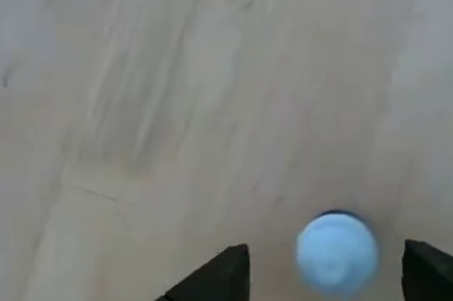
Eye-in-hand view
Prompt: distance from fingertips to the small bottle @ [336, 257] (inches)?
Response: Roughly 0.3 inches.

